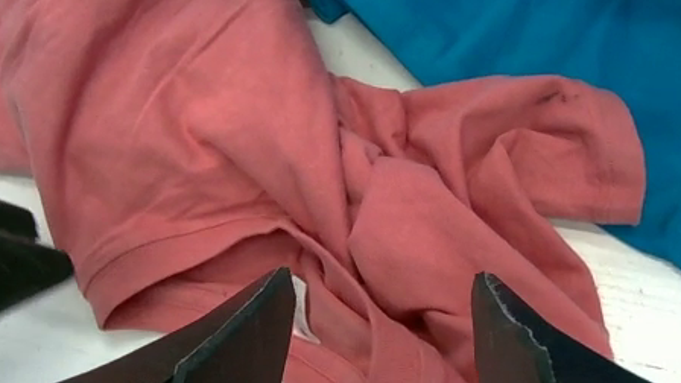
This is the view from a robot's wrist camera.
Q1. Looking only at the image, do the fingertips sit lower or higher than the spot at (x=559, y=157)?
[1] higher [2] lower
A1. 2

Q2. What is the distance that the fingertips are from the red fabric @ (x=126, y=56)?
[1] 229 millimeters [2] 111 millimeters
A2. 1

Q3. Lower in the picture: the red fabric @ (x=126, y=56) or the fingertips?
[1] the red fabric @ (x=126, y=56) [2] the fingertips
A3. 2

